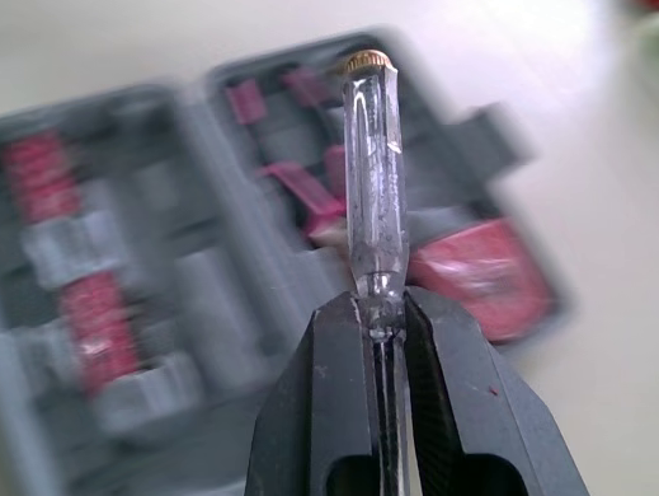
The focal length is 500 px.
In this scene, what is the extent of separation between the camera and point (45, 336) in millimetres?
198

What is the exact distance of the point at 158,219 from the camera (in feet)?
0.78

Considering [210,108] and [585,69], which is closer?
[210,108]

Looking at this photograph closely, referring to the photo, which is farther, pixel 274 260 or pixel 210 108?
pixel 210 108

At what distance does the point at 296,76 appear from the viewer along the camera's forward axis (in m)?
0.29

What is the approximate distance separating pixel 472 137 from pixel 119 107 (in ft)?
0.60

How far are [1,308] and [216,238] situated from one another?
0.09 m

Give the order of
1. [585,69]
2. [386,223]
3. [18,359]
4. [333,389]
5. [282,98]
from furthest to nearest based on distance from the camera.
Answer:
1. [585,69]
2. [282,98]
3. [18,359]
4. [386,223]
5. [333,389]

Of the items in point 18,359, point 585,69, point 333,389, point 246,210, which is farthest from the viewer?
point 585,69

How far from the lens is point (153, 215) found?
0.24 metres

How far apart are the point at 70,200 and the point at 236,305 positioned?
0.298 ft

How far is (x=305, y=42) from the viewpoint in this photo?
0.29 m

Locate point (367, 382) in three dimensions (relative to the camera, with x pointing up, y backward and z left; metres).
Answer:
(-0.018, -0.066, -0.005)

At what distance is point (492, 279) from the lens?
0.24m

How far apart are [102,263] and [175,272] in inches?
1.23

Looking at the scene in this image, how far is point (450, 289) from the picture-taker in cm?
23.2

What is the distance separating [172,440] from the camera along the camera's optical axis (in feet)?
0.63

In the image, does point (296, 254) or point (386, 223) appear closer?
point (386, 223)

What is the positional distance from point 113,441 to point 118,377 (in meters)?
0.03

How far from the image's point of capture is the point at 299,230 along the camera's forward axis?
239 millimetres

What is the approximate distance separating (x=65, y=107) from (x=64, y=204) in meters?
0.05

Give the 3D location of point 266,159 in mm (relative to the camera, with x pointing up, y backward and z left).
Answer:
(45, -256, 32)

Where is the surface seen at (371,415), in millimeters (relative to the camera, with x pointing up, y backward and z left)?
(-21, -61, -5)
